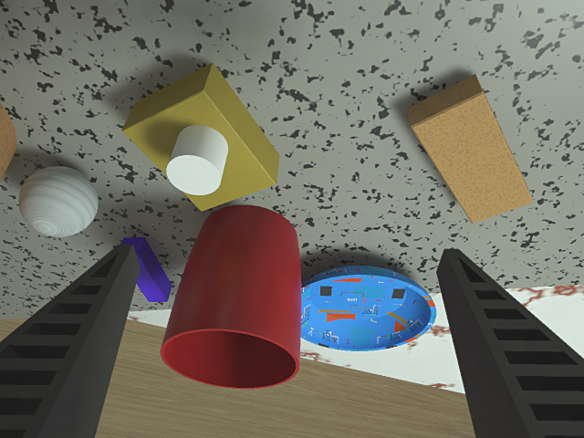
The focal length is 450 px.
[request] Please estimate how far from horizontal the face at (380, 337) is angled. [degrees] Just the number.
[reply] 54
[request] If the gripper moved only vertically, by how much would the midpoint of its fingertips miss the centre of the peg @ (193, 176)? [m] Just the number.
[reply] 0.05
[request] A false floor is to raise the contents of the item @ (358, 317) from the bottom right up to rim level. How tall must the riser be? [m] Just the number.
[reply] 0.02
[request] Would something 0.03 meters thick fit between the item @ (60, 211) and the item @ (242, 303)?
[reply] Yes.
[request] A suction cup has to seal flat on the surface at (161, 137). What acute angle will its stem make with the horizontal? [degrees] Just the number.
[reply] 90
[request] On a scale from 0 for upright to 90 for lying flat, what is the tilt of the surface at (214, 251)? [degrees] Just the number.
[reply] 4
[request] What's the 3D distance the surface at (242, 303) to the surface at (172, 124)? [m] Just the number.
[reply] 0.09
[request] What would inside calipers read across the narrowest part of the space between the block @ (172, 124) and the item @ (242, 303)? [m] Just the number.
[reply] 0.02
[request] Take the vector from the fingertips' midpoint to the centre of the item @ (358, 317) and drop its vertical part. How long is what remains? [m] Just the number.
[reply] 0.18
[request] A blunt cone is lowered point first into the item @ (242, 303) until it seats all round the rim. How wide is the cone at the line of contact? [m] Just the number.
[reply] 0.07
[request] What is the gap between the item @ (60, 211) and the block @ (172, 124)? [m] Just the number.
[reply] 0.05
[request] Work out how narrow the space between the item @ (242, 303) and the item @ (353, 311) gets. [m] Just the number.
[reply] 0.01
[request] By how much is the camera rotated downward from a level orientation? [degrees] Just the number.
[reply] 42
